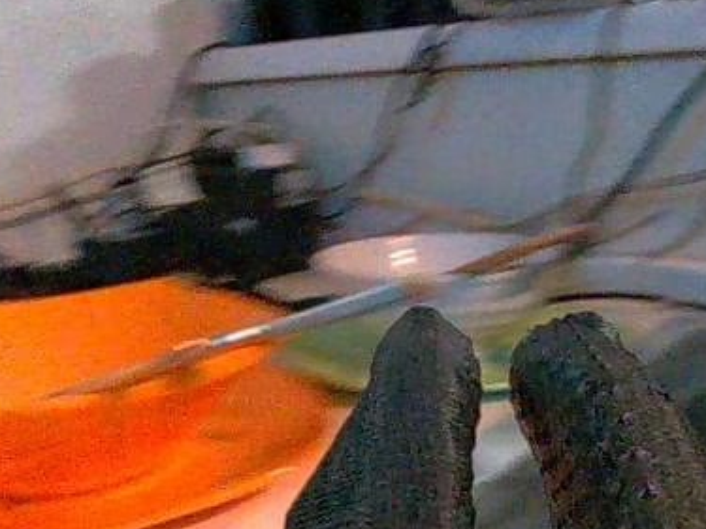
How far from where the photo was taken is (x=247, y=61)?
858 mm

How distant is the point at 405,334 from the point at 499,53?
0.587 metres

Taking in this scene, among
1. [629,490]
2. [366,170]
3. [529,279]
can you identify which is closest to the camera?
[629,490]

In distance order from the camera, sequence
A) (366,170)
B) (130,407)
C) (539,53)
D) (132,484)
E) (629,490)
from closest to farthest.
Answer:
(629,490), (130,407), (132,484), (539,53), (366,170)

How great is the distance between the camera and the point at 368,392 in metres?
0.085

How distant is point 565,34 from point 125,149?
51.3 centimetres

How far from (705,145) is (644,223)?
77 millimetres

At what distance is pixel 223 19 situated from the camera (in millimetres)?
949

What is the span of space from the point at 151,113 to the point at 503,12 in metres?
0.452

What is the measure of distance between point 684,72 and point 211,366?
42.5 cm

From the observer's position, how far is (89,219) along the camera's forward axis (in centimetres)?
85.4

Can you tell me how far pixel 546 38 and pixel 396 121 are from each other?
18.1 centimetres

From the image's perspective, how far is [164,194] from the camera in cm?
75.7

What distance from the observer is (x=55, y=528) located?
28.9 centimetres

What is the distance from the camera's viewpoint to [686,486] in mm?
62

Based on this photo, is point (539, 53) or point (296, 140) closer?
point (539, 53)

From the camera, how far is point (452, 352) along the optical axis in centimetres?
9.1

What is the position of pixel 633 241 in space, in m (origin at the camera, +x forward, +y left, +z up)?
(0.588, -0.225, 0.018)

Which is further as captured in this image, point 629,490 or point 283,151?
point 283,151

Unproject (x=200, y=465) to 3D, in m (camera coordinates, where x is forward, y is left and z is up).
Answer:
(0.338, 0.066, -0.088)

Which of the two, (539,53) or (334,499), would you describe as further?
(539,53)

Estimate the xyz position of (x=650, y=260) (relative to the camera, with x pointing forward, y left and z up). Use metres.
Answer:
(0.578, -0.236, 0.003)

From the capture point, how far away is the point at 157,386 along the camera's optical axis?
0.929 feet
